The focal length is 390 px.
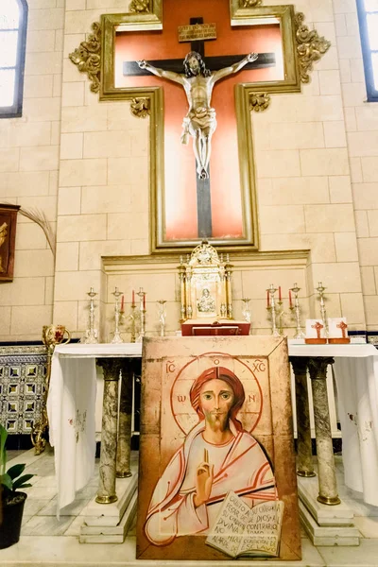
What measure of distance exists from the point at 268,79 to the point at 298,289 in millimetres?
2873

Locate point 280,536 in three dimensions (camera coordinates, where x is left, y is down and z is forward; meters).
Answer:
(-0.44, 1.22, 1.90)

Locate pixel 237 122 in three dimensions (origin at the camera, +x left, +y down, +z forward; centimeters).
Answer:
(-62, -204, 498)

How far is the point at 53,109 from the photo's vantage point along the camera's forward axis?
17.6 ft

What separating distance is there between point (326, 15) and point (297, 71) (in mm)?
967

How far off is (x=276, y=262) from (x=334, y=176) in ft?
4.17

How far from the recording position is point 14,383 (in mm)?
4645

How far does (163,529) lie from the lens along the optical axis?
6.34 ft

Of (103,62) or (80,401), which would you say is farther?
(103,62)

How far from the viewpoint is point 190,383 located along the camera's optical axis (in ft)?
6.84

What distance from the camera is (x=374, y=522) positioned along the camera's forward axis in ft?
7.72

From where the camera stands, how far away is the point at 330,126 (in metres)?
4.92

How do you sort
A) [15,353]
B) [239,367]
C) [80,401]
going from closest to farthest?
[239,367]
[80,401]
[15,353]

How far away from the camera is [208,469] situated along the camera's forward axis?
1988 mm

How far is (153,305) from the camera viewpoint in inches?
183

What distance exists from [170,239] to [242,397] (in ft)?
9.58

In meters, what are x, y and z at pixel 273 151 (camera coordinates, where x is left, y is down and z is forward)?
(-1.06, -1.65, 4.92)

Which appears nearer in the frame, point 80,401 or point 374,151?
point 80,401

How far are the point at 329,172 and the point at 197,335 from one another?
337 cm

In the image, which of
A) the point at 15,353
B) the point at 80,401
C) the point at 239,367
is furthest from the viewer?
the point at 15,353

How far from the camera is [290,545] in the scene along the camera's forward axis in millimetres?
1887

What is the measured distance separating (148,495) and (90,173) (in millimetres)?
3967

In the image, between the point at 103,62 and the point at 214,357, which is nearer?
the point at 214,357
